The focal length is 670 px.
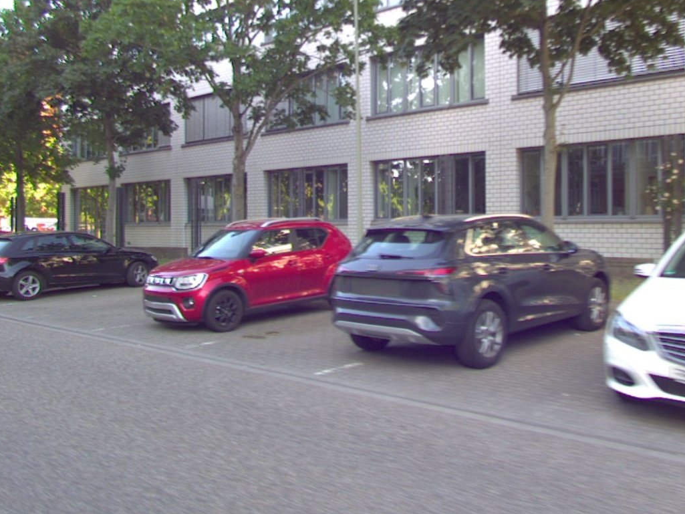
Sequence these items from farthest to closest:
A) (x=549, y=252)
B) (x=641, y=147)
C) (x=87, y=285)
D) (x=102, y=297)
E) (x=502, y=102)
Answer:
(x=502, y=102) > (x=641, y=147) > (x=87, y=285) > (x=102, y=297) > (x=549, y=252)

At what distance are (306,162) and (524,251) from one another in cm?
1763

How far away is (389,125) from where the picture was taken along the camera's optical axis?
21984 millimetres

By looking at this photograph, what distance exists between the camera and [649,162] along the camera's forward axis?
17.5 meters

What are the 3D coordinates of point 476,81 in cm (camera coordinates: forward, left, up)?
(2024, -415, 527)

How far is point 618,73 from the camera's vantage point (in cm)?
1373

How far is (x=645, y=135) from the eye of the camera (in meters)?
16.2

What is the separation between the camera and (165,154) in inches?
1231

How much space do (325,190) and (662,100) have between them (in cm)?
1212

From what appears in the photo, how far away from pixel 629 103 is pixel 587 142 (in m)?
1.54

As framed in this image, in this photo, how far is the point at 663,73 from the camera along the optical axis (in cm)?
1612

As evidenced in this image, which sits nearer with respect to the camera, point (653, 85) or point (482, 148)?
point (653, 85)

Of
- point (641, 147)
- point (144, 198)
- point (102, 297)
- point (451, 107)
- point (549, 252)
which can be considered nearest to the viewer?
point (549, 252)

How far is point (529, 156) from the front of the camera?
1934 cm

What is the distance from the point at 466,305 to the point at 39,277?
11566 mm

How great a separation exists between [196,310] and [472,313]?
4.42m

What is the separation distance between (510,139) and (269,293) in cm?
1106

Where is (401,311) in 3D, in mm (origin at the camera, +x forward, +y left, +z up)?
(6626, -599, -522)

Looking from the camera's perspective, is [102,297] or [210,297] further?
[102,297]

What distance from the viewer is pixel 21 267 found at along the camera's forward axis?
14.8m

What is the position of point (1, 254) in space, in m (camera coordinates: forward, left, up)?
(14.49, 7.23, 0.07)

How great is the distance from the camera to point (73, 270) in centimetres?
1567

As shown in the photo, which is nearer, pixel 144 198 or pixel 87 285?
pixel 87 285
